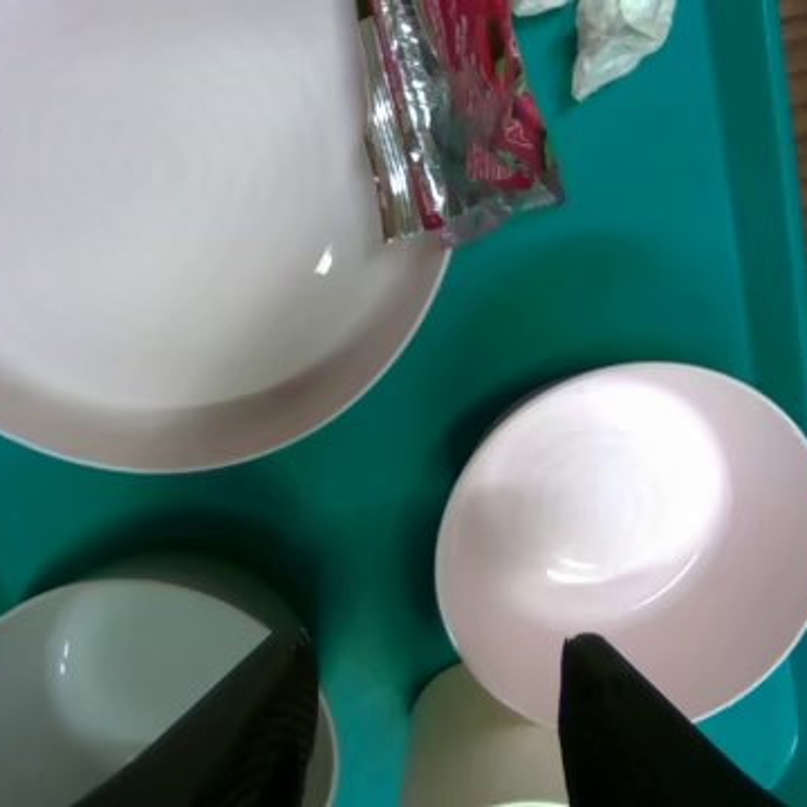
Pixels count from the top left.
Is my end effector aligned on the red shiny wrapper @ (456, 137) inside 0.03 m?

No.

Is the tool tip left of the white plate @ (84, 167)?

No.

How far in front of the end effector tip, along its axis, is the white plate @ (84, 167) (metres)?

0.158

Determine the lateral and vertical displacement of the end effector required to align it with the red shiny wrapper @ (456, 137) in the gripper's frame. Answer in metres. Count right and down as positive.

0.004, -0.052

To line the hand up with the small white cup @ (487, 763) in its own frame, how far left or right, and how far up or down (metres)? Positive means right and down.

0.014, 0.110

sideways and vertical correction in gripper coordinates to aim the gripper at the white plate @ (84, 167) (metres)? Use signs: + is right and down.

-0.108, -0.041

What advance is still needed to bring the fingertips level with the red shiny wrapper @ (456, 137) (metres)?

0.129

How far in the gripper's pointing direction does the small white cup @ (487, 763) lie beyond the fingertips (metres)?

0.070

